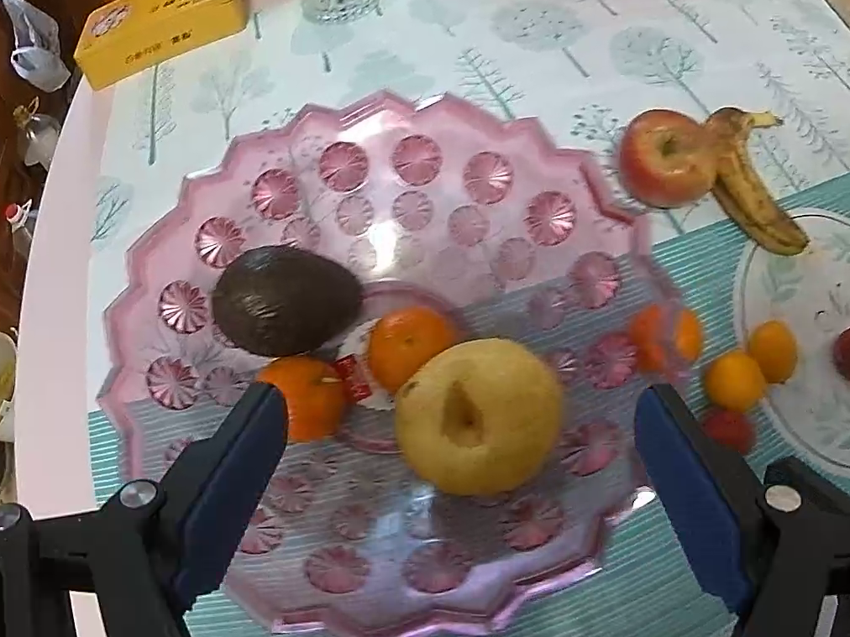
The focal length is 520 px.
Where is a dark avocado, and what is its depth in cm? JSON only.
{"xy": [282, 300], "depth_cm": 23.7}
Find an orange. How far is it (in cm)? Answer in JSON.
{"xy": [311, 388], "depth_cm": 23.1}
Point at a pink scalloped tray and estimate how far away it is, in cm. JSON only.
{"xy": [455, 210], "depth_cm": 29.8}
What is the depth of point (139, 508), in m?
0.067
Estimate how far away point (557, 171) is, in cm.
26.9
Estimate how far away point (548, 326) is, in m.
0.265
